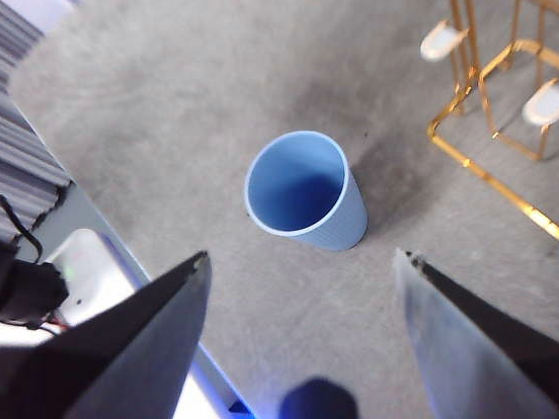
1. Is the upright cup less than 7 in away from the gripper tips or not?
No
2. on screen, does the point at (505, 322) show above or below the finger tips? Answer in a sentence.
In the photo, the point at (505, 322) is below the finger tips.
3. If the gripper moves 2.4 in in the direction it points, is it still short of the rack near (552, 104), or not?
Yes
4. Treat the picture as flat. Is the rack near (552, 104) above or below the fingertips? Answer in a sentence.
The rack near (552, 104) appears above the fingertips in the picture.
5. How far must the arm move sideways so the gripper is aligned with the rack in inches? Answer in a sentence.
My estimate is 5.3 in to the right.
